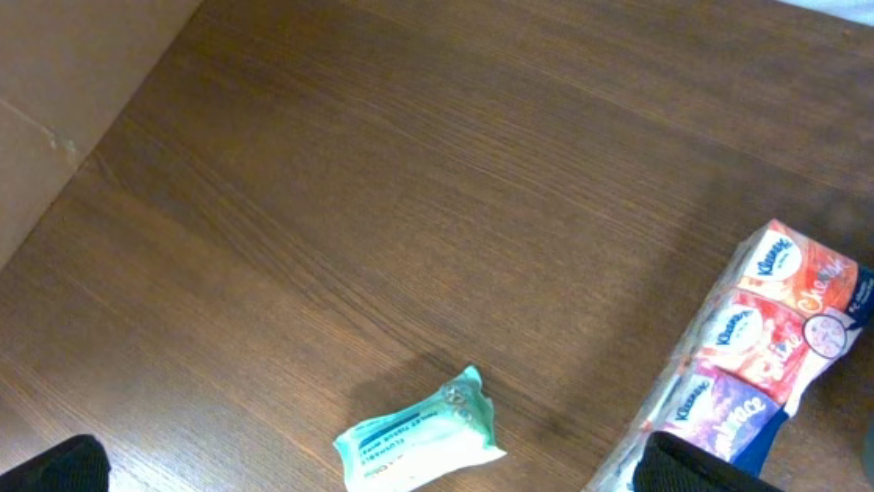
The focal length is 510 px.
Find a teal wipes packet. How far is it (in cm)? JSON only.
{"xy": [411, 445], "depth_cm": 34.4}
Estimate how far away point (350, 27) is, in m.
0.508
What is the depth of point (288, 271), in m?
0.443
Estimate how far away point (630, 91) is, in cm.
43.2
